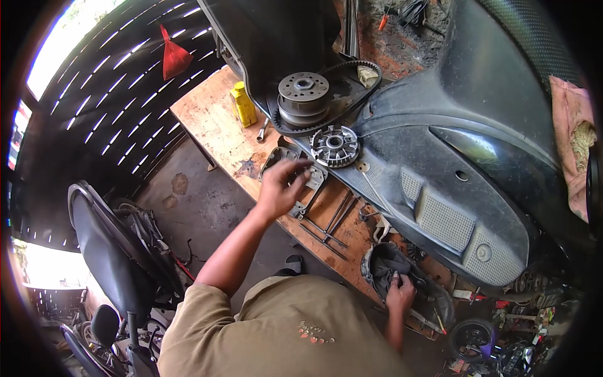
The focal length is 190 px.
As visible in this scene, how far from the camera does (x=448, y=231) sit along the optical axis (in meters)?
0.231

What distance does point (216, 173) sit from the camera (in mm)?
1378

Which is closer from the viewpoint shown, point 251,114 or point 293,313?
point 293,313

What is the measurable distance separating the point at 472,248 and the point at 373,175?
0.227 metres

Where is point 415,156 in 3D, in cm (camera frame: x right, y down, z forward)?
(17.5, -5.4, 27.3)

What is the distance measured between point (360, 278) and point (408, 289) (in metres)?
0.197

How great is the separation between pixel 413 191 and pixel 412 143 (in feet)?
0.253

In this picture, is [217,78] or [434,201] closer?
[434,201]

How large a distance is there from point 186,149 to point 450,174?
1723 millimetres

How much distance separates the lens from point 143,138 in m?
1.079

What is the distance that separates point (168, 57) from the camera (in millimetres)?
718

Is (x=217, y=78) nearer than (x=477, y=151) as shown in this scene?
No

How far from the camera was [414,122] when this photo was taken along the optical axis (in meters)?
0.251

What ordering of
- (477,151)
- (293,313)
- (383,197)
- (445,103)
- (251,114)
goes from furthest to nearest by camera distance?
(251,114) → (383,197) → (293,313) → (445,103) → (477,151)

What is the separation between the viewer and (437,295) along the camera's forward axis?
527 mm

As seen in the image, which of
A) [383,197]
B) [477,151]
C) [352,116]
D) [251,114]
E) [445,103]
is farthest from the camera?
[251,114]

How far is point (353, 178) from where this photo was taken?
1.205 ft

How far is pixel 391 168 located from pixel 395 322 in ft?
1.282

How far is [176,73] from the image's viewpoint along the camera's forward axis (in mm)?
880

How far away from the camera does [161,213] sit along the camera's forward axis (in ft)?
4.094

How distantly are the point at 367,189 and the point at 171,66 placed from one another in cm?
125.9

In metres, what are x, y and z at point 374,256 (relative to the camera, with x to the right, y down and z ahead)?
(0.206, 0.201, 0.534)

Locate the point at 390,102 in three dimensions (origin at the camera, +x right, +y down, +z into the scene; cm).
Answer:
(15.3, -15.8, 30.3)
